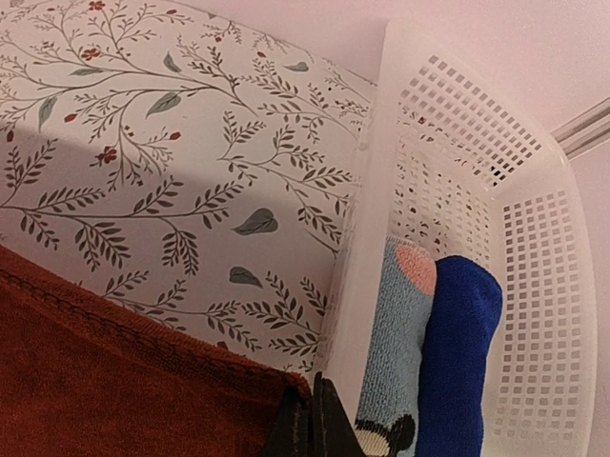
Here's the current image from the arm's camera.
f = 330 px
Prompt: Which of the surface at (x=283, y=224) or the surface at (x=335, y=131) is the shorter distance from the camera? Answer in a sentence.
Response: Looking at the surface at (x=283, y=224) and the surface at (x=335, y=131), the camera sits closer to the surface at (x=283, y=224).

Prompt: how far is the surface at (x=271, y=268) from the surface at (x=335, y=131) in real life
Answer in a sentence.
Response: Measured in 3D, the distance from the surface at (x=335, y=131) to the surface at (x=271, y=268) is 137 mm.

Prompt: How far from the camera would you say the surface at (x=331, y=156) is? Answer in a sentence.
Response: The depth of the surface at (x=331, y=156) is 266 mm.

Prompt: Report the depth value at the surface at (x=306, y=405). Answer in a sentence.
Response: Measured from the camera, the surface at (x=306, y=405) is 82 mm away.

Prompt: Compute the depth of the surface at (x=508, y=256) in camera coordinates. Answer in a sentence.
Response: As far as I can tell, the surface at (x=508, y=256) is 296 mm from the camera.

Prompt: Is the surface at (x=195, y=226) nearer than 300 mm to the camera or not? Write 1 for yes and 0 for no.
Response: 1

